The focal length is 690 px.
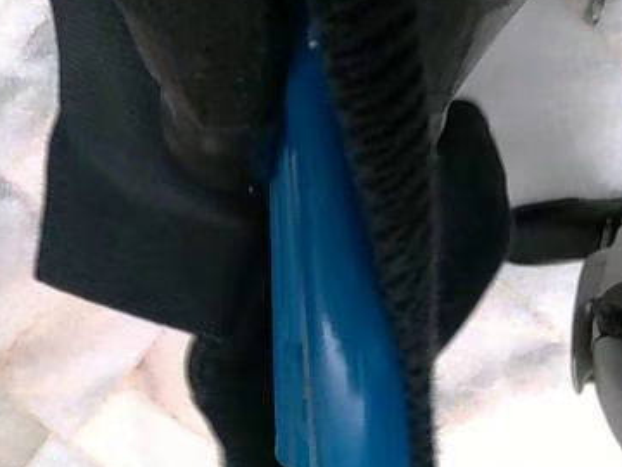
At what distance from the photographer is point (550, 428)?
0.789 m

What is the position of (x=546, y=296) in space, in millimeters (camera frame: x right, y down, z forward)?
(251, 67, 750)

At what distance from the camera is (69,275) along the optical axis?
132 millimetres

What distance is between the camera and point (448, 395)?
800mm

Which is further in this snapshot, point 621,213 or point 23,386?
point 23,386

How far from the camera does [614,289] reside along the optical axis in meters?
0.420

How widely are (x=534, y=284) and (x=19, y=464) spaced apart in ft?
2.438

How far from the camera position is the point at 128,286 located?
0.127m

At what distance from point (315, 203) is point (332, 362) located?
0.052 feet

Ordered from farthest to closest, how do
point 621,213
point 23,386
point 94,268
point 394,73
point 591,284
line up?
point 23,386, point 621,213, point 591,284, point 94,268, point 394,73

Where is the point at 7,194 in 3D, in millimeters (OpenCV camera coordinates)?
(-387, -50, 847)

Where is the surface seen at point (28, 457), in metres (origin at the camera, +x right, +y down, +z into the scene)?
(-0.403, 0.320, 0.951)

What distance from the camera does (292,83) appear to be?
7.2cm

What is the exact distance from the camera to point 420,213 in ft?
0.225

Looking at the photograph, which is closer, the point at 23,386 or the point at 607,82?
the point at 607,82

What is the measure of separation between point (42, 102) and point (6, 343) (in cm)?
33.6

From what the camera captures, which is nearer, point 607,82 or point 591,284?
point 591,284

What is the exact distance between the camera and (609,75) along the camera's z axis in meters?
0.683

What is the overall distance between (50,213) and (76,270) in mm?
12

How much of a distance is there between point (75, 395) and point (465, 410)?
0.507 metres

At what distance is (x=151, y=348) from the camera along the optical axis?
2.842 ft

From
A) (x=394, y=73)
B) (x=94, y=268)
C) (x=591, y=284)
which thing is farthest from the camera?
(x=591, y=284)

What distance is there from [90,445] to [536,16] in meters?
0.767
